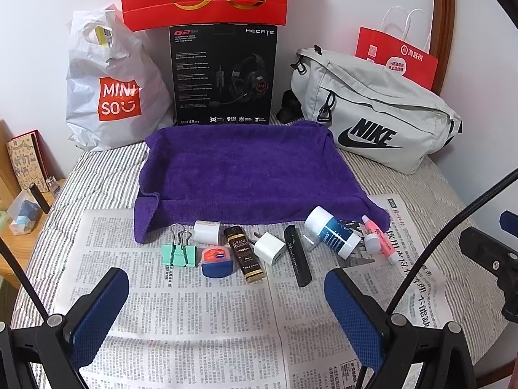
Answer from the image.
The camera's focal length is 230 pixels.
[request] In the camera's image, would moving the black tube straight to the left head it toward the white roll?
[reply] yes
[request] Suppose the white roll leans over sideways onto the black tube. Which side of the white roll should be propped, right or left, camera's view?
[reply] right
